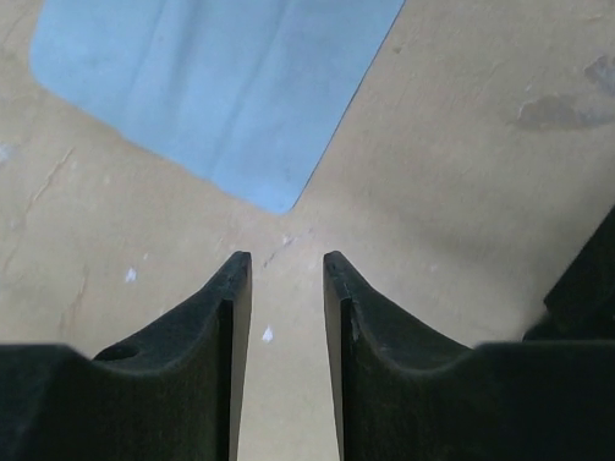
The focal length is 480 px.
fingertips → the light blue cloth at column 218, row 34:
4.0 in.
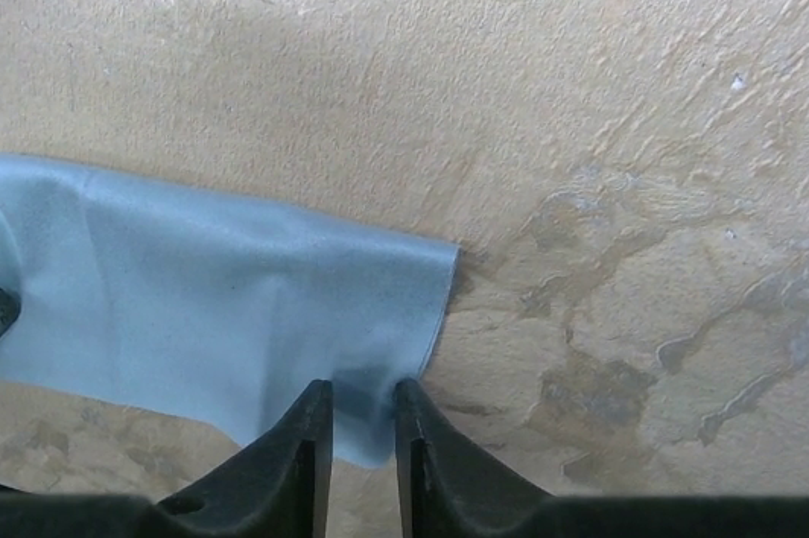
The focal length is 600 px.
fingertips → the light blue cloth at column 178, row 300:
2.1 in.
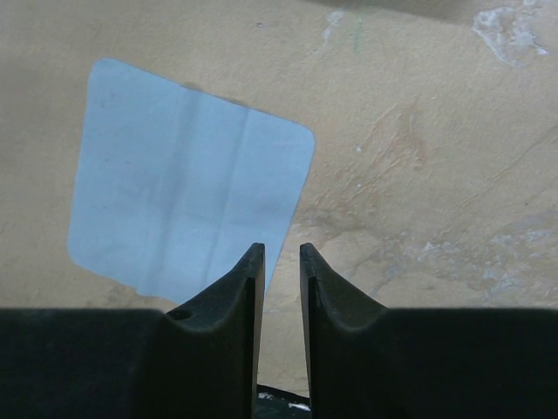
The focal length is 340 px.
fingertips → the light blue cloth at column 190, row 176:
3.2 in.
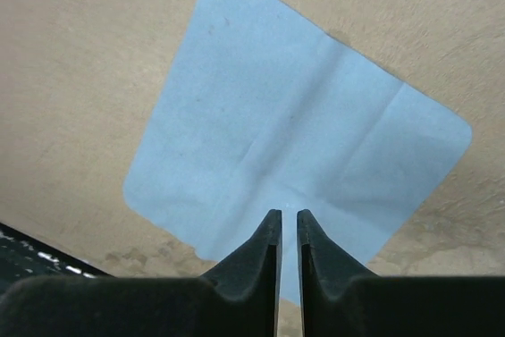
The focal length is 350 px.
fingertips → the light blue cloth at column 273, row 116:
1.8 in.
